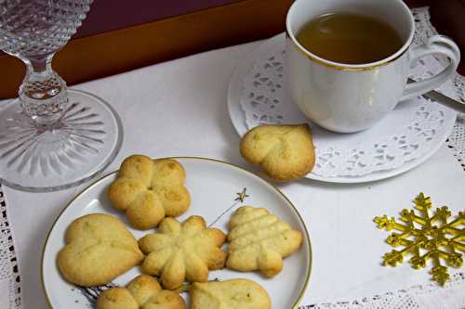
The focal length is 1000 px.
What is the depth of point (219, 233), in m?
0.63
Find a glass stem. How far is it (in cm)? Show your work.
Pixel: (43, 91)
Endpoints: (37, 57), (48, 125)
Size in the image = √((48 − 37)² + (125 − 57)²) = 69 px
Real size ≈ 4.7 cm
Distance from the camera = focal length × real size ÷ size in the image = 1000 × 4.7 ÷ 69 = 68.1 cm
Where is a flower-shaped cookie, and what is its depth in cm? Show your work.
Pixel: (182, 251)
Endpoints: (144, 260), (223, 242)
Size in the image = √((223 − 144)² + (260 − 242)²) = 81 px
Real size ≈ 5.0 cm
Distance from the camera = focal length × real size ÷ size in the image = 1000 × 5.0 ÷ 81 = 61.7 cm
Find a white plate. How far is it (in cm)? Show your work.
Pixel: (204, 203)
Endpoints: (46, 242), (302, 220)
Size in the image = √((302 − 46)² + (242 − 220)²) = 257 px
Real size ≈ 16.7 cm
Distance from the camera = focal length × real size ÷ size in the image = 1000 × 16.7 ÷ 257 = 65.0 cm
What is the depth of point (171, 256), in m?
0.62
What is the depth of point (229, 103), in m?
0.72
